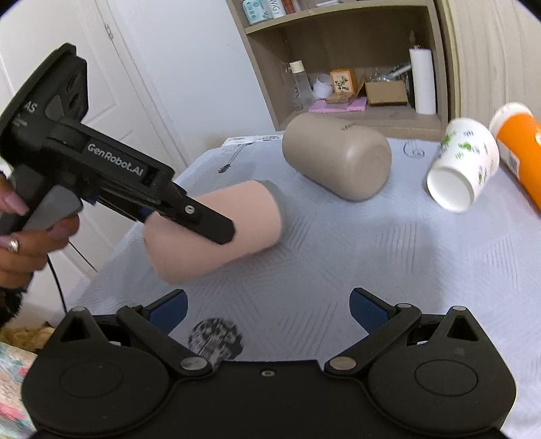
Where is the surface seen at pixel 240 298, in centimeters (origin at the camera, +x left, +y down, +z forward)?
(2.3, 5.4, 20.8)

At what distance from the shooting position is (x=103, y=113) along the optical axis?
965mm

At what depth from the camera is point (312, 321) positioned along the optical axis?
17.4cm

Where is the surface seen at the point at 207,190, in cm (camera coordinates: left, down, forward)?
(8.8, -6.5, 36.1)

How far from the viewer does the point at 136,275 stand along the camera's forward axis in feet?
0.896

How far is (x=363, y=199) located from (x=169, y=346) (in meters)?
0.223

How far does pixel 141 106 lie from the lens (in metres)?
1.140

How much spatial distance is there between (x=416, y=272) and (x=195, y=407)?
0.184 meters

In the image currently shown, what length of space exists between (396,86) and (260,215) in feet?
2.111

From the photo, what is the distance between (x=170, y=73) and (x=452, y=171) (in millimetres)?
1361

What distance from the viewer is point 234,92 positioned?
40.82 inches

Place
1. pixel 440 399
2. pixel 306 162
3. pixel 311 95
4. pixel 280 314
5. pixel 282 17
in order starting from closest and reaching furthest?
1. pixel 440 399
2. pixel 280 314
3. pixel 306 162
4. pixel 282 17
5. pixel 311 95

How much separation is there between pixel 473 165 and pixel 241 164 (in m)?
0.317

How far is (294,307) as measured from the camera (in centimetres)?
18.7

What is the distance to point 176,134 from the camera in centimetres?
136.7

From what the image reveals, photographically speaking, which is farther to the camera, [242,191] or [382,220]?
[382,220]

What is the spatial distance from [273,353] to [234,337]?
0.034 metres

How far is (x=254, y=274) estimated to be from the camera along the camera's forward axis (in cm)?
22.2

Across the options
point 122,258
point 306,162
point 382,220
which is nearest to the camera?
point 382,220

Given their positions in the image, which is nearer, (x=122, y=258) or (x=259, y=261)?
(x=259, y=261)

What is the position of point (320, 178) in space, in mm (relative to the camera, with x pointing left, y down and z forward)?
(-54, -57, 250)

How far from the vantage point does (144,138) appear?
1.211 meters

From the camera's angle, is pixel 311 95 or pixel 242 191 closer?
pixel 242 191
